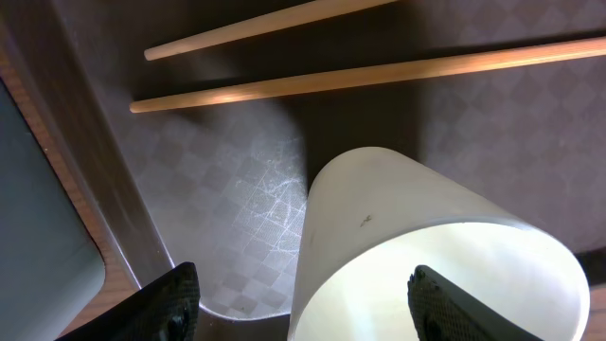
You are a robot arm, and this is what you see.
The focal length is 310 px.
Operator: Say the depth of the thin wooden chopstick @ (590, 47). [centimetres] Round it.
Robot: 13 centimeters
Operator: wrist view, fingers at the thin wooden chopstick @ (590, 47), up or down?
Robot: Up
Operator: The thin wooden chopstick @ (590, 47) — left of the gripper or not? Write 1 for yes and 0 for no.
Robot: 0
